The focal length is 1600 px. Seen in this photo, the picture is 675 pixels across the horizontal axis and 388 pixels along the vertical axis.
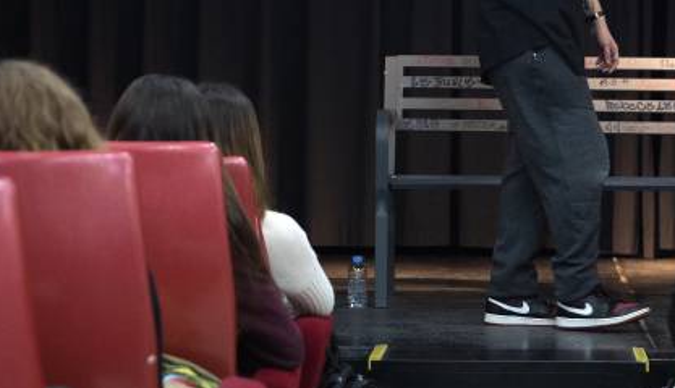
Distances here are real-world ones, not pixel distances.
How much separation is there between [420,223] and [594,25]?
6.94 ft

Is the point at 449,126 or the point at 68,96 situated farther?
the point at 449,126

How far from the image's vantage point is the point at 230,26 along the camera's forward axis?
6.78 m

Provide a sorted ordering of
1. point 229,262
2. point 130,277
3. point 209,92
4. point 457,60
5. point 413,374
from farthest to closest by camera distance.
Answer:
point 457,60, point 413,374, point 209,92, point 229,262, point 130,277

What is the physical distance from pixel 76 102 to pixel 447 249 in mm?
4804

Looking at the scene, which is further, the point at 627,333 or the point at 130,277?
the point at 627,333

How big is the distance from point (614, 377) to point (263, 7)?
10.9 ft

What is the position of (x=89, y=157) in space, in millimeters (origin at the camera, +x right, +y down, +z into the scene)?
(-265, -40, 1753)

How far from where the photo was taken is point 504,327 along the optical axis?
14.5ft

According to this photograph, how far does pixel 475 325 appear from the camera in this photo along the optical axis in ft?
14.7

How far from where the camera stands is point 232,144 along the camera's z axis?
2777 millimetres

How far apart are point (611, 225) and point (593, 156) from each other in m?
2.37

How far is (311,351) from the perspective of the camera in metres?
2.87

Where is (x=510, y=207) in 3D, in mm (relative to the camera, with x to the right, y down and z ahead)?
(486, 39, 4475)

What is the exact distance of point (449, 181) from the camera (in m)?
5.10

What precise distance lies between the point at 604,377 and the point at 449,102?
2.08 m

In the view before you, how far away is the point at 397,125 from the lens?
18.6 feet

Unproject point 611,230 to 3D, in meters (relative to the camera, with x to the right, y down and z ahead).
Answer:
(1.15, 0.16, 6.65)

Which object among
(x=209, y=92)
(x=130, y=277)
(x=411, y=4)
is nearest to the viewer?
(x=130, y=277)

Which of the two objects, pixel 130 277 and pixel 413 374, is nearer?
pixel 130 277

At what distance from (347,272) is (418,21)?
1125 mm

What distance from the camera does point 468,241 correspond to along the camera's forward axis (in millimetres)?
6710

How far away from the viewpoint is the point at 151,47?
677 centimetres
